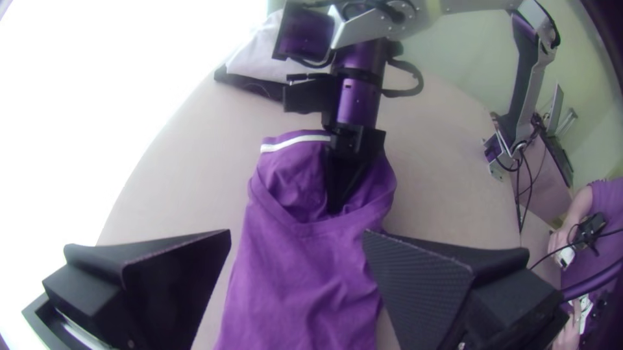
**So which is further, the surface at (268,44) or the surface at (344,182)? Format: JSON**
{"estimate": "surface at (268,44)"}

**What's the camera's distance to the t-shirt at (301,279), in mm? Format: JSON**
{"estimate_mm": 209}

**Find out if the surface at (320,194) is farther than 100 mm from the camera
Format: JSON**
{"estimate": true}

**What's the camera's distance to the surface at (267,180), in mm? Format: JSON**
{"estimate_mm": 239}

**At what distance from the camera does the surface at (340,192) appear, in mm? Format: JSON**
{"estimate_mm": 217}

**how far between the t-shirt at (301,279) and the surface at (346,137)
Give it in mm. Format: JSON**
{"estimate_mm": 144}

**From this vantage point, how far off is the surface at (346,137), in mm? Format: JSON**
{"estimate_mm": 195}

